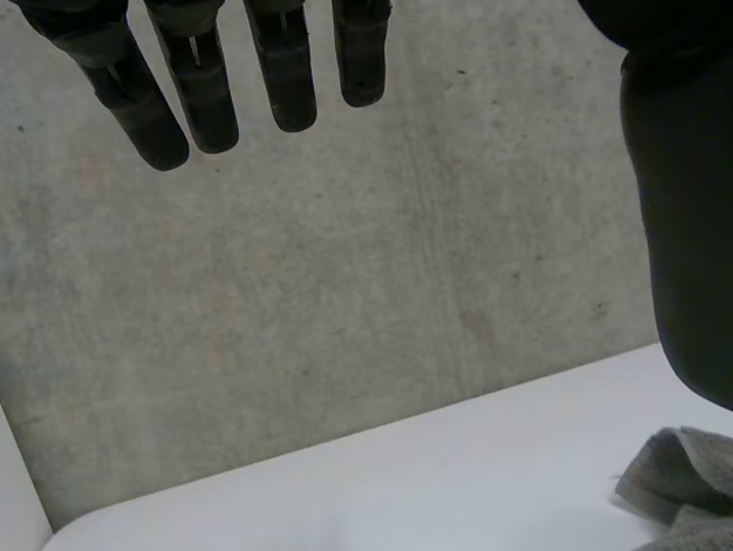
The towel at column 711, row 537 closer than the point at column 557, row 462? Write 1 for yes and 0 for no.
1
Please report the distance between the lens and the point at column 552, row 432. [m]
That's 0.604m.
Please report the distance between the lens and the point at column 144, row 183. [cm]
Roughly 64.0cm from the viewpoint.
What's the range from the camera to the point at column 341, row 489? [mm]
590mm, roughly.
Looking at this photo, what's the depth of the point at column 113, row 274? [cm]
The camera is 64.8cm from the point at column 113, row 274.
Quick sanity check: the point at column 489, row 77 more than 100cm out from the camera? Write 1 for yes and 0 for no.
0
